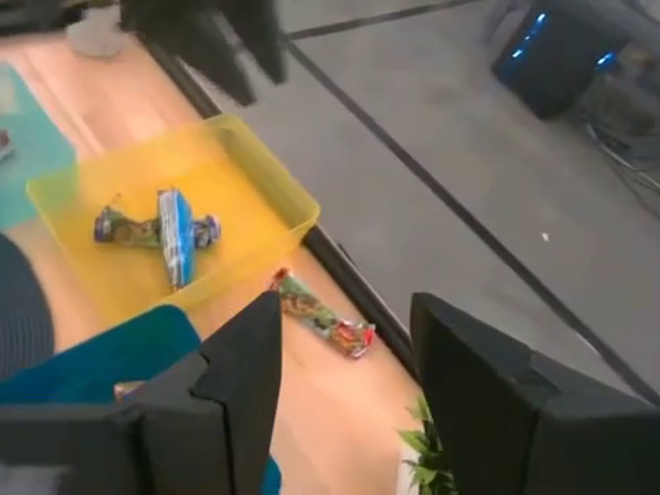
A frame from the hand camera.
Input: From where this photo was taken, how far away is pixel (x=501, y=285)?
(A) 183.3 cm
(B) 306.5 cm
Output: A
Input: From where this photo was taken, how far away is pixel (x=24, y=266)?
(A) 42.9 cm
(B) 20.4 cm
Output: A
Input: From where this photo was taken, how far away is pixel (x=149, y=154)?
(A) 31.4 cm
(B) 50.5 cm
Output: B
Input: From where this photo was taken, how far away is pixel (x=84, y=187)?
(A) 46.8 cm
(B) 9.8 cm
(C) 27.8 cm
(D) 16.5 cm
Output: A
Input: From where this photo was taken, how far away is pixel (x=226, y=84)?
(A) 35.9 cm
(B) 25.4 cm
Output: B
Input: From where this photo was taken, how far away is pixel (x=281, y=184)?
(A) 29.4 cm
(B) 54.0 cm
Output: B
